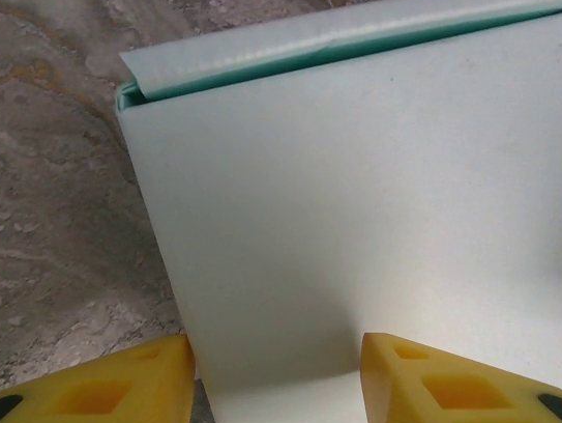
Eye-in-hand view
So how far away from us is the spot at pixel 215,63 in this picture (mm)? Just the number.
72
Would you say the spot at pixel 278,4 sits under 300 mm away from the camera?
yep
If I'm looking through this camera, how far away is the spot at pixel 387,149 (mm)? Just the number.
86
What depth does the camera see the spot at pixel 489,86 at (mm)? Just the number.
88
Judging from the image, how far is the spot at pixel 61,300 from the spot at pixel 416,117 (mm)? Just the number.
97
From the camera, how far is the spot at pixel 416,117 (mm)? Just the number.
86
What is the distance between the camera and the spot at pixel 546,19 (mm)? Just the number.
88
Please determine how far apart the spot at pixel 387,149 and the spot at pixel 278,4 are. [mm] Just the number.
89
